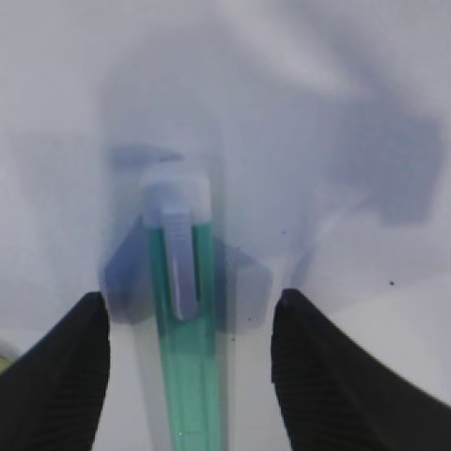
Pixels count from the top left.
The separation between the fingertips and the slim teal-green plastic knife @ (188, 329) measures 7 millimetres.
